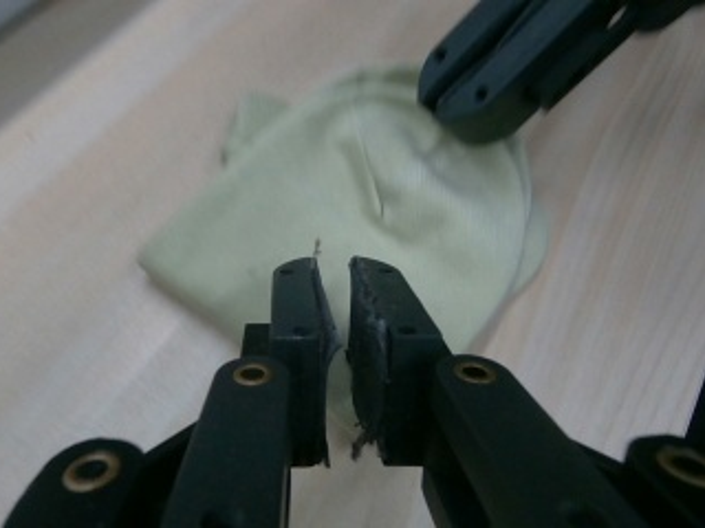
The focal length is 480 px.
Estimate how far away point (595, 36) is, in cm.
10.2
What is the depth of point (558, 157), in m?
0.163
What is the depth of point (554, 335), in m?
0.136
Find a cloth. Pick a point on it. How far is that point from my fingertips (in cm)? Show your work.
Where the fingertips would meet: at (335, 296), depth ≈ 11.4 cm
Cloth: at (349, 181), depth ≈ 13.5 cm
Ahead = object depth - fingertip depth = 13.5 - 11.4 = 2.1 cm
Right of the fingertips ≈ 0.6 cm
Down from the fingertips ≈ -3.1 cm
Distance = √(ahead² + right² + down²) = √(2.1² + 0.6² + (-3.1)²) = 3.8 cm
